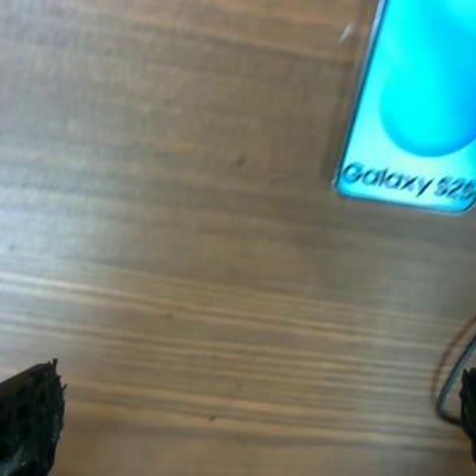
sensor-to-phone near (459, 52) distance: 16.7 centimeters.
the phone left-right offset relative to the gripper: 7.5 centimeters right.
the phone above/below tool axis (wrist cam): 6.5 centimeters up.
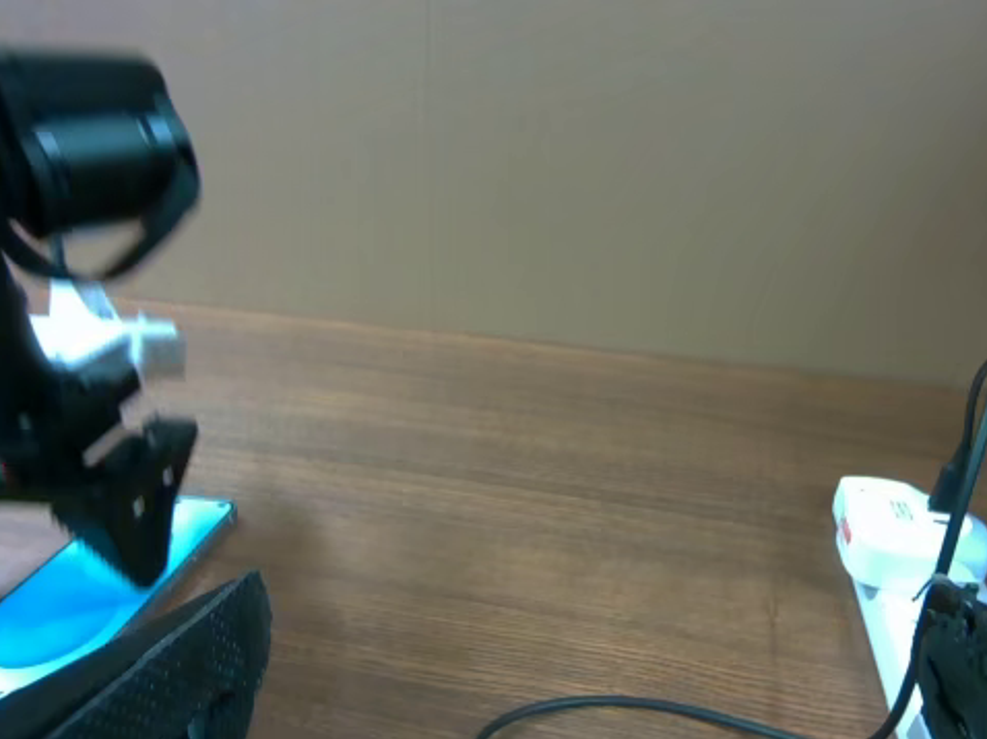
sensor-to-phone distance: 31.0 centimeters.
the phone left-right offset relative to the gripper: 24.5 centimeters left.
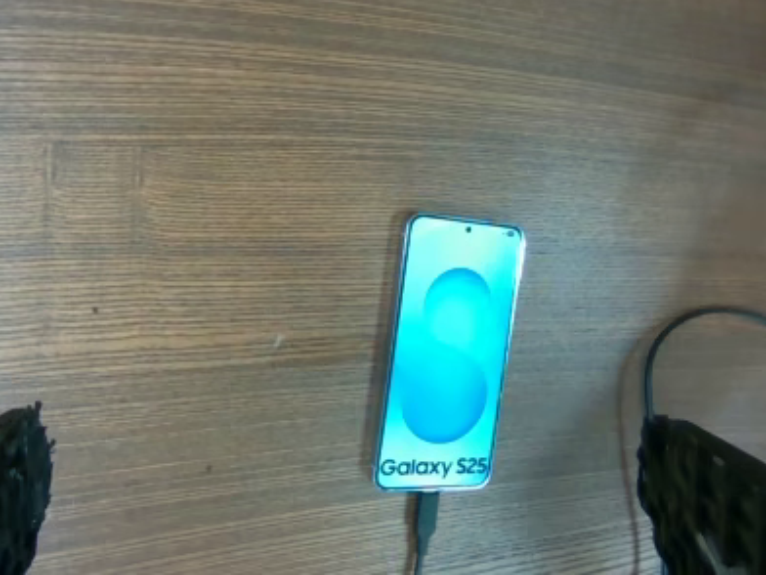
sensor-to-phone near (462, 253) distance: 33.5 centimeters.
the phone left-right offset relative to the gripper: 5.6 centimeters right.
